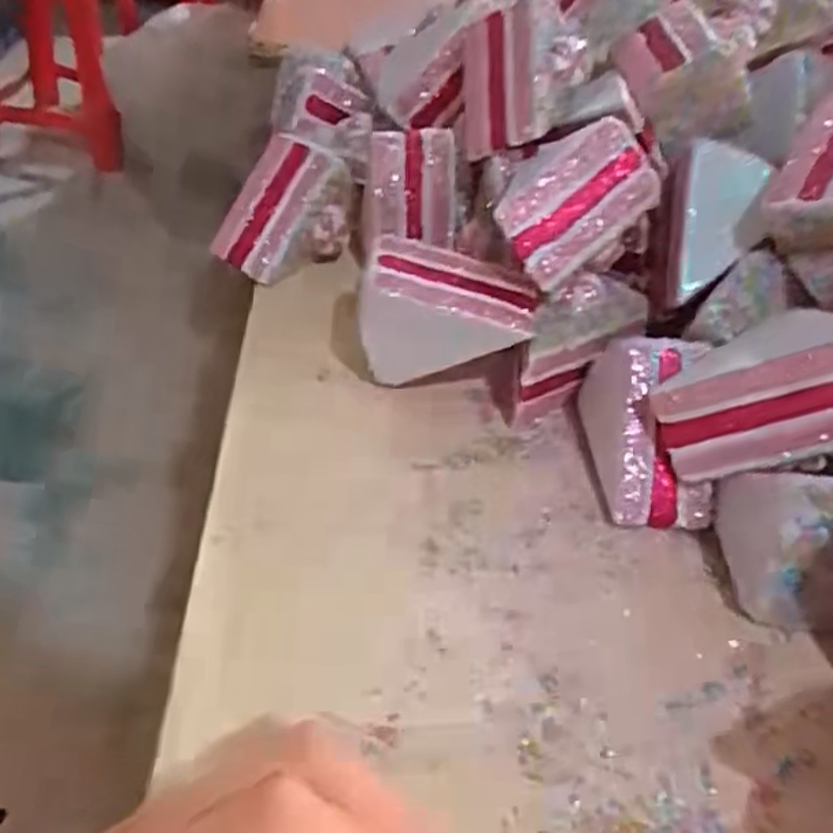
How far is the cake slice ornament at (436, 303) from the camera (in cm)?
42.9
